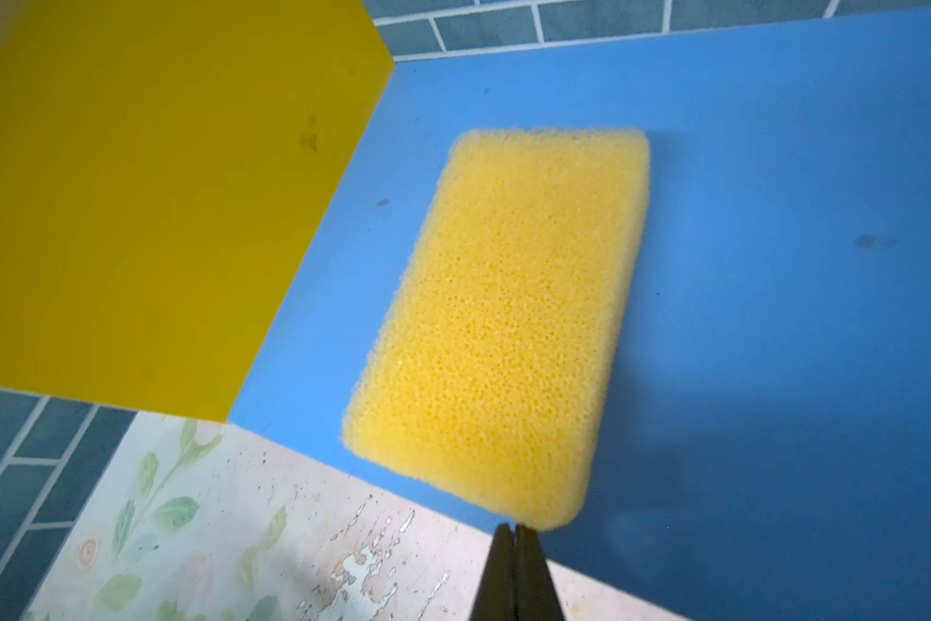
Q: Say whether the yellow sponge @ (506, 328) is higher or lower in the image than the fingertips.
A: higher
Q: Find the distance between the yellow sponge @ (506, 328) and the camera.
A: approx. 10.3 centimeters
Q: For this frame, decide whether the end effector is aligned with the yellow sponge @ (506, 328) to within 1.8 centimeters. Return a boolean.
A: false
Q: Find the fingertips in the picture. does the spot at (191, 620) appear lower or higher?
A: lower
